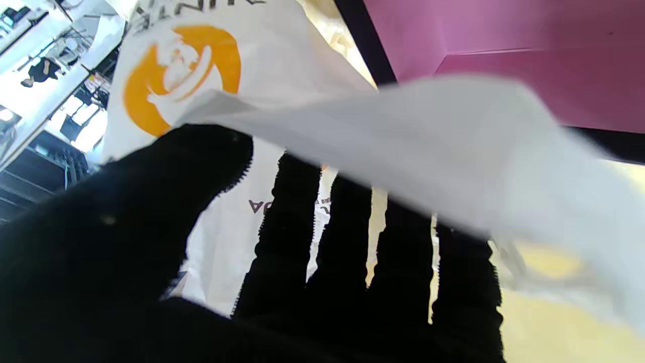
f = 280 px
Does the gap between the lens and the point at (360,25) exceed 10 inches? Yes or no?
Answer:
no
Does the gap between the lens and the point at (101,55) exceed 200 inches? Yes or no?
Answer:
no
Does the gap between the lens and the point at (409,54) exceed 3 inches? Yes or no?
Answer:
yes
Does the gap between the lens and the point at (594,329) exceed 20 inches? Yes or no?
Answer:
no
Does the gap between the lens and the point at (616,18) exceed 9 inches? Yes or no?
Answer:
no
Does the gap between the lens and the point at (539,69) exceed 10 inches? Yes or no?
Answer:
no
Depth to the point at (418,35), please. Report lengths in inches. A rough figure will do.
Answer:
7 inches
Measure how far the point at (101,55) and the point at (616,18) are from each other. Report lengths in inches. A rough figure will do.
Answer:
117 inches
